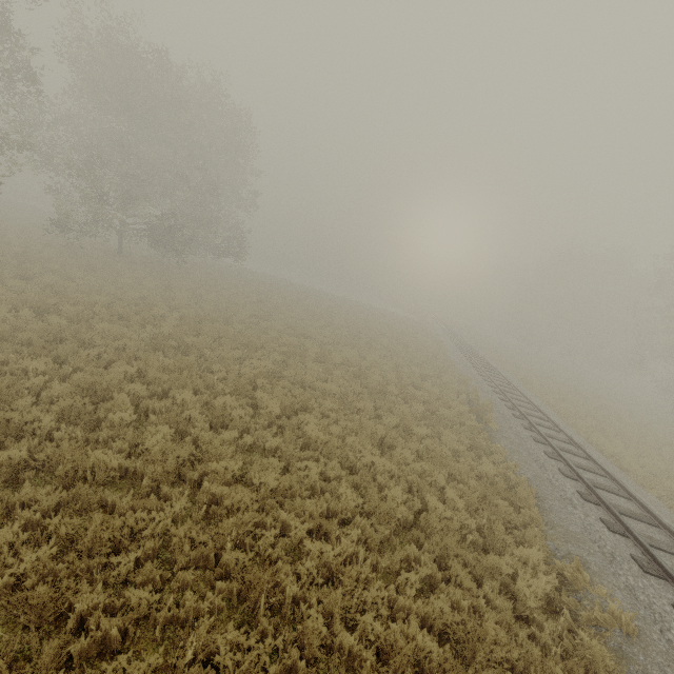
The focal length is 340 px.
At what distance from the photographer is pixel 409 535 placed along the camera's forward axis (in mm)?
6973

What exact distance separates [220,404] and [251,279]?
31.4 metres

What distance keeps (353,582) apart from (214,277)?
28.3m

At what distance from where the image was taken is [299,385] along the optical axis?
12.4 meters

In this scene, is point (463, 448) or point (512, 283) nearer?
point (463, 448)

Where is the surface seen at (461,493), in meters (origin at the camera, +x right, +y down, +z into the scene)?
(3.23, 4.05, 8.72)

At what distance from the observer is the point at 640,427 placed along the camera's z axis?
22.5 meters

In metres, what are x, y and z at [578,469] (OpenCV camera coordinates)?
(8.37, 4.57, 11.66)

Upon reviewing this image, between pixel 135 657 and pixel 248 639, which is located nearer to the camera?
pixel 135 657

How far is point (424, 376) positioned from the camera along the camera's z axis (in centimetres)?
1881

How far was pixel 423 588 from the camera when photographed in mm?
5965

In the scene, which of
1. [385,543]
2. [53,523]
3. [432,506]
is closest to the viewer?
[53,523]

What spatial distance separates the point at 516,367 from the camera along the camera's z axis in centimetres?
3312

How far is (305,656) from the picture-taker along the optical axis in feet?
13.9

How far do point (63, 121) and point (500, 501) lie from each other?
33.7 m

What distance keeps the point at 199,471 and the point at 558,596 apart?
23.8 ft

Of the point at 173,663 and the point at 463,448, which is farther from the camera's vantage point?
the point at 463,448

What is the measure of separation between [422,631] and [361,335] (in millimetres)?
20353

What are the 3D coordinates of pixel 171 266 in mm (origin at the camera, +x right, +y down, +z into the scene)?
(-14197, -5994, 28844)

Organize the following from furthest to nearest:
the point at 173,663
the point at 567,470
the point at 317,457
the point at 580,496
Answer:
the point at 567,470 > the point at 580,496 > the point at 317,457 > the point at 173,663

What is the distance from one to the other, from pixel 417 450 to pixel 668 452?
1824cm
